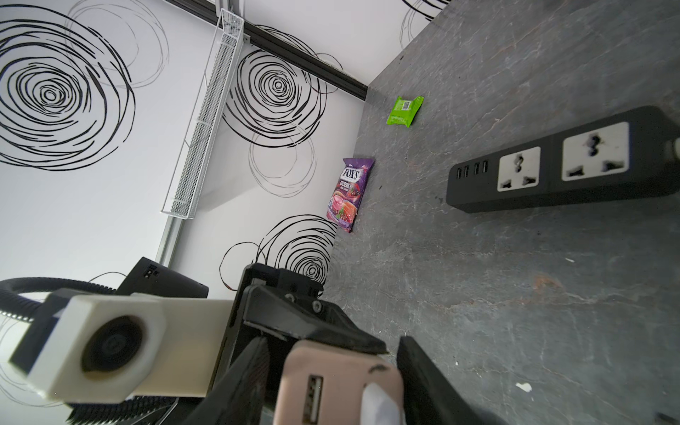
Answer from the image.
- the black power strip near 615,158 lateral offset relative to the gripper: 7.4 inches right
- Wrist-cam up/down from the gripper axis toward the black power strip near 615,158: Up
